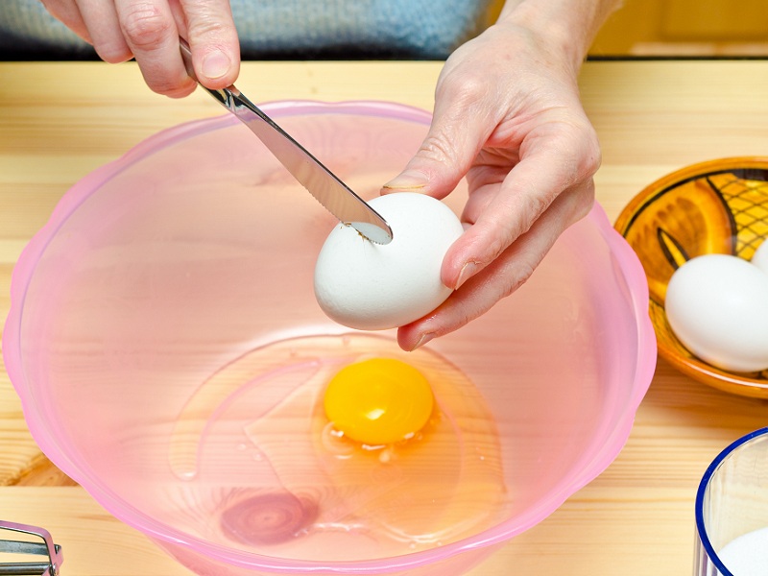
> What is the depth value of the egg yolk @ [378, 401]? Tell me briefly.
50.6 cm or so.
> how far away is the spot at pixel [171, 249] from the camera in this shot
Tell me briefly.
Looks like 53.2 cm.
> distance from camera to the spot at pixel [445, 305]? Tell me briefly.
Maybe 44.0 cm.
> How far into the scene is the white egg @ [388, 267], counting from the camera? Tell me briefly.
Looks like 41.3 cm.
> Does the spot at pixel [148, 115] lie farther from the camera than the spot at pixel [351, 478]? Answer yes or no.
yes
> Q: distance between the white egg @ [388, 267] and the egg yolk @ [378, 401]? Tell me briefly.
~10.8 cm
